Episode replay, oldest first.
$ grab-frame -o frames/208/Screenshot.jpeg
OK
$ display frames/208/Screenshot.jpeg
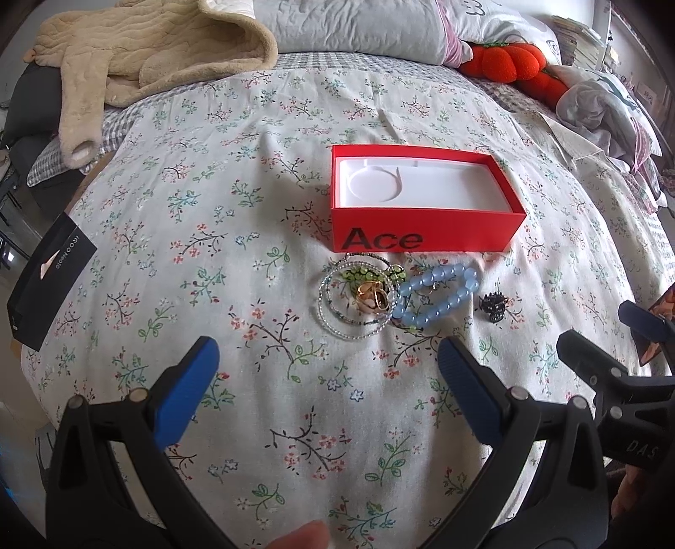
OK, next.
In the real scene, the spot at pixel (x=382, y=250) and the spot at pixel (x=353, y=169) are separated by 3.3 inches, point to point.
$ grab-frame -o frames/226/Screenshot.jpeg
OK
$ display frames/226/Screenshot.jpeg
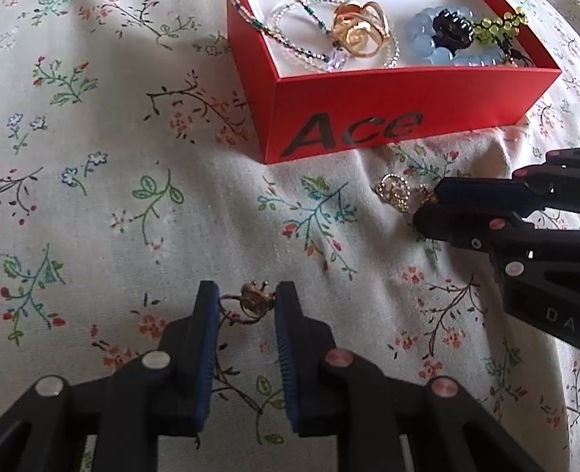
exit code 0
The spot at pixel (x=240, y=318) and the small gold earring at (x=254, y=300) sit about 0.3 inches from each other.
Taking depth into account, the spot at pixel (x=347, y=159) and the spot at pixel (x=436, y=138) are 2.3 inches apart.
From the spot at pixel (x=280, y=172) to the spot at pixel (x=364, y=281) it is 2.4 inches.
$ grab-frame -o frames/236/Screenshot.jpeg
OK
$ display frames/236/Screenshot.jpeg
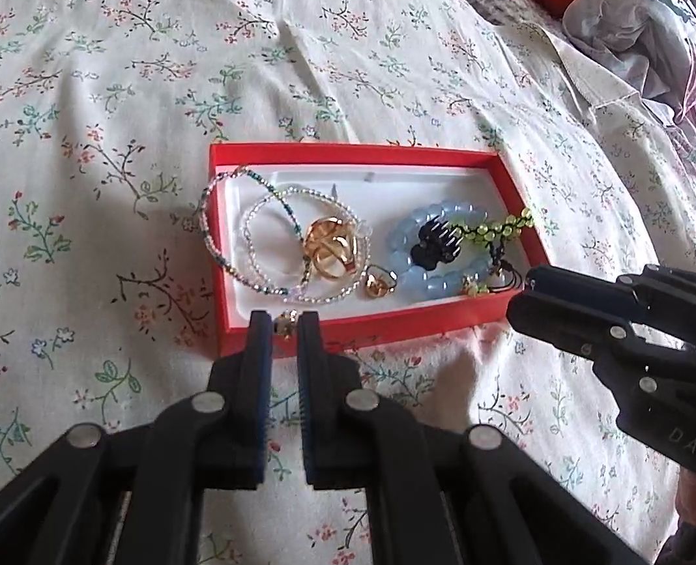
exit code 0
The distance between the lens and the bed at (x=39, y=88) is 7.7 inches.
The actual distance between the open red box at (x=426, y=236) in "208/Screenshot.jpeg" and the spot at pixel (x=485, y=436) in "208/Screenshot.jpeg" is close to 6.9 inches.
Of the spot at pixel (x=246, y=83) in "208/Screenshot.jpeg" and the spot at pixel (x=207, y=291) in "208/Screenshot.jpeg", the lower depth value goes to the spot at pixel (x=207, y=291) in "208/Screenshot.jpeg".
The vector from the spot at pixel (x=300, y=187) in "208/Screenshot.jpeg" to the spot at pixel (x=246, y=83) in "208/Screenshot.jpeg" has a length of 12.5 inches.
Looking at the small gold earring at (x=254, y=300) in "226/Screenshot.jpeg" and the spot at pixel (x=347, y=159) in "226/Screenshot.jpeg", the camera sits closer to the small gold earring at (x=254, y=300) in "226/Screenshot.jpeg".
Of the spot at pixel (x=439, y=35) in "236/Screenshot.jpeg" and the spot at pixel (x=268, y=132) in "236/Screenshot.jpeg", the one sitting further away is the spot at pixel (x=439, y=35) in "236/Screenshot.jpeg".
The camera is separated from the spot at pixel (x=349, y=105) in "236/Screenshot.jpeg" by 11.2 inches.
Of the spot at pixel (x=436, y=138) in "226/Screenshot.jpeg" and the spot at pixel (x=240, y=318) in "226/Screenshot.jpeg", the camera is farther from the spot at pixel (x=436, y=138) in "226/Screenshot.jpeg".
